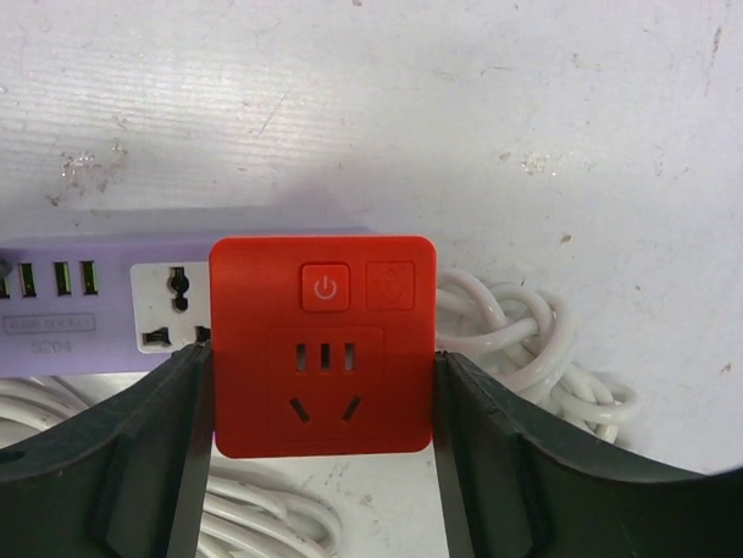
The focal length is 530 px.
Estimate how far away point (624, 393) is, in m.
0.251
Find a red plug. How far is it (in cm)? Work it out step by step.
Pixel: (321, 298)
Opposite edges: (213, 348), (433, 343)
Span in the image = sqrt((433 - 213)^2 + (348 - 343)^2) = 220 px
Physical span: about 5.6 cm
Distance = focal length * physical span / span in the image = 530 * 5.6 / 220 = 13.5 cm
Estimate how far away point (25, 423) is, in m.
0.203
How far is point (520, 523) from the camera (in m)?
0.075
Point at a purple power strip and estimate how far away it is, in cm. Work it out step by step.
Pixel: (48, 332)
Opposite edges: (93, 237), (99, 371)
Span in the image = sqrt((99 - 93)^2 + (371 - 237)^2) = 134 px
Physical span: about 5.0 cm
Distance = focal length * physical span / span in the image = 530 * 5.0 / 134 = 19.8 cm
